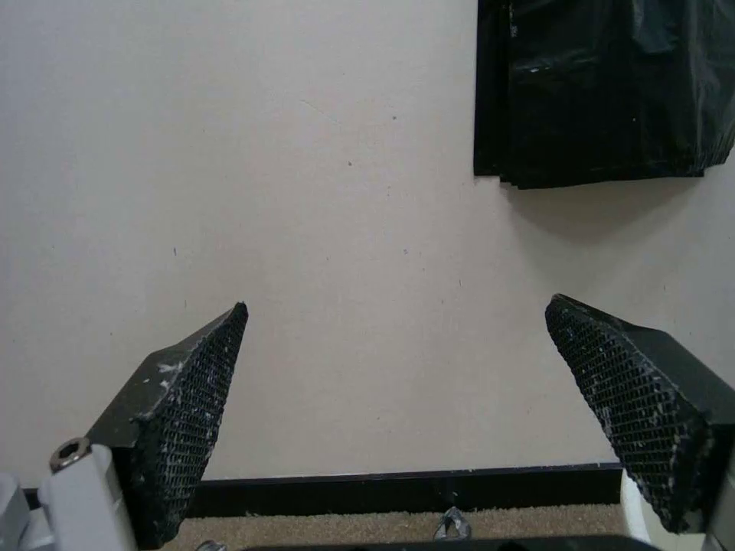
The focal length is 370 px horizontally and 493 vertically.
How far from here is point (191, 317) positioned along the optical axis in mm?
552

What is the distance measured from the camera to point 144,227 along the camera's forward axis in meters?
0.526

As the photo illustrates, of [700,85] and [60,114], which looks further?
[60,114]

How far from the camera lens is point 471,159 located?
1.608ft

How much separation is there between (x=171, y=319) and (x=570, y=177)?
560 millimetres

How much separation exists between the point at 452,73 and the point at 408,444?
41.1 centimetres

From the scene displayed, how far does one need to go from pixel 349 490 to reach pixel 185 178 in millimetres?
431

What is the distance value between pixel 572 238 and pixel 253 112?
0.449 metres

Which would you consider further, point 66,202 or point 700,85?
point 66,202

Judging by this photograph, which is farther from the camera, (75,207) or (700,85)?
(75,207)

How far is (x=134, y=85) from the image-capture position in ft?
1.596

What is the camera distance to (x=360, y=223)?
514 millimetres

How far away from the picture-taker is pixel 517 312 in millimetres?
535

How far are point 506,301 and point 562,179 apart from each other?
150mm

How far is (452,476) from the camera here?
59.3 centimetres

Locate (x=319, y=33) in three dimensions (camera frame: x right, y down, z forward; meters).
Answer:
(-0.059, -0.231, 0.465)

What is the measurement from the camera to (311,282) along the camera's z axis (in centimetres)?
53.4

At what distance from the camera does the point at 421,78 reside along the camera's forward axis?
0.472 m

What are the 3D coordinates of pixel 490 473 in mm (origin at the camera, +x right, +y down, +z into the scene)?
(197, 234, 592)

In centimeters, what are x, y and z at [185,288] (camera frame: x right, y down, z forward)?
(-26.6, 1.1, 54.3)

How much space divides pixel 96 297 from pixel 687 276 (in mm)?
857
